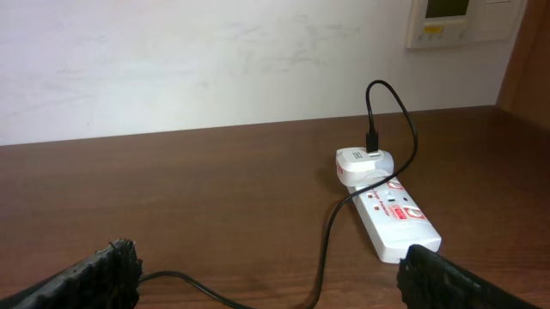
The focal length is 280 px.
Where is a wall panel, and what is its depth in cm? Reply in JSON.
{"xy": [447, 21], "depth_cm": 53.5}
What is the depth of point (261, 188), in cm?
41.6
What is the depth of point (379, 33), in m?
0.551
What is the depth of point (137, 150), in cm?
54.9
